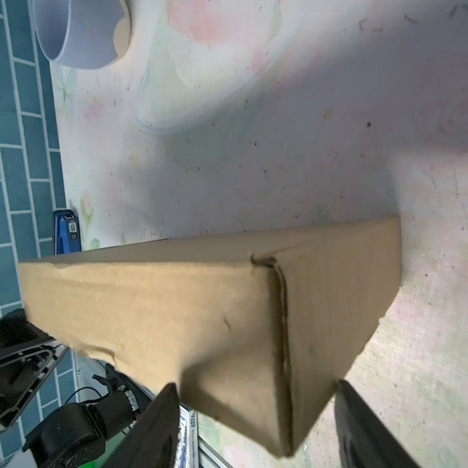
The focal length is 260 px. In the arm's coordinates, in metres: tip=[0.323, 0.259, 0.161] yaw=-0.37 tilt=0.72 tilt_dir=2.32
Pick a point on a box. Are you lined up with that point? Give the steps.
Box: at (244, 316)
Going straight down, the gripper lands at: (251, 392)
Offset right in the picture ≈ 0.008 m (measured parallel to the ground, though from here the point appears left of the landing spot)
Offset up in the picture ≈ 0.035 m
Picture right, in the arm's axes = (cos(yaw), sin(yaw)) = (cos(-0.37), sin(-0.37)) = (0.932, -0.362)
Picture up, in the arm's axes = (-sin(yaw), cos(yaw)) = (0.362, 0.932)
Move = offset right × picture right + offset up × picture up = 0.008 × (0.932, -0.362) + 0.035 × (0.362, 0.932) = (0.020, 0.030) m
Target = tip + move = (0.323, 0.259) + (0.020, 0.030) = (0.343, 0.289) m
Distance to move = √(0.020² + 0.030²) = 0.036 m
Lined up (within 0.02 m)? 0.036 ≥ 0.02, so no
